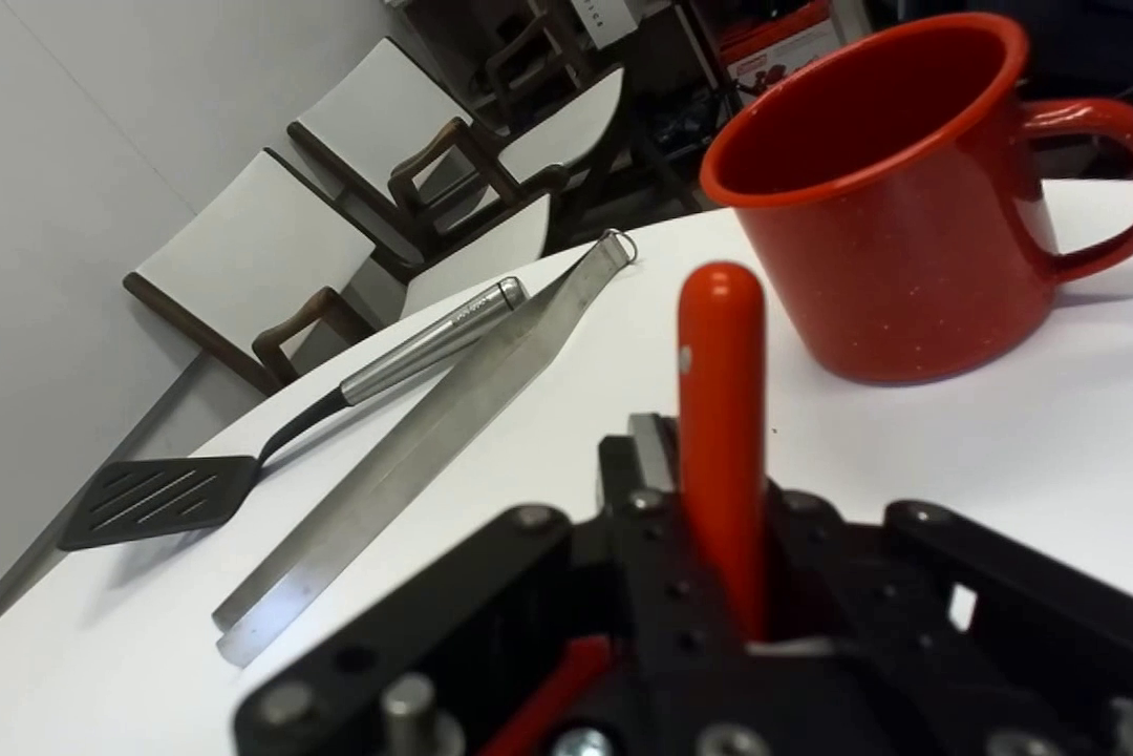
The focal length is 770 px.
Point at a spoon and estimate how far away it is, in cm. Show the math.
Location: (722, 398)
Edge pixels: (680, 451), (764, 451)
Size in pixels = 764 - 680 = 84 px
Physical size: about 1.3 cm
Distance = focal length * physical size / size in pixels = 770 * 1.3 / 84 = 11.9 cm
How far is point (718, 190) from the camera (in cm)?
23.4
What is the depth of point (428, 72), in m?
2.212
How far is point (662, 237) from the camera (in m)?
0.413
